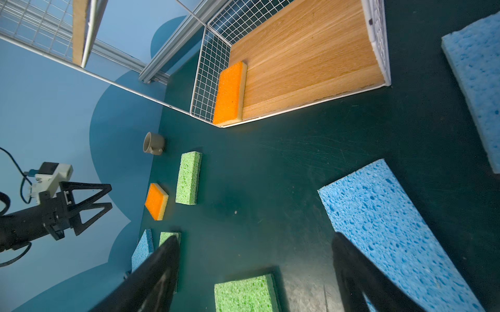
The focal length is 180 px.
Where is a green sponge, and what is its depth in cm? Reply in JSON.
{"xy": [186, 193], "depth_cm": 41.1}
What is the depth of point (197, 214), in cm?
40.0
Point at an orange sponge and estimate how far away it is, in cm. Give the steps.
Position in the image: (228, 113)
Edge pixels: (226, 124), (232, 65)
Apparent size = √((232 − 226)² + (124 − 65)²) = 59 px
Physical size ≈ 11.7 cm
Distance from the camera = focal length × physical size ÷ apparent size = 180 × 11.7 ÷ 59 = 35.7 cm
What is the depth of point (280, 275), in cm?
23.6
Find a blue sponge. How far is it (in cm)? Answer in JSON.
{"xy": [372, 212], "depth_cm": 17.1}
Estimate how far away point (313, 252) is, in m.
0.213
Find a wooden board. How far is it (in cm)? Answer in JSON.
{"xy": [308, 55], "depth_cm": 26.4}
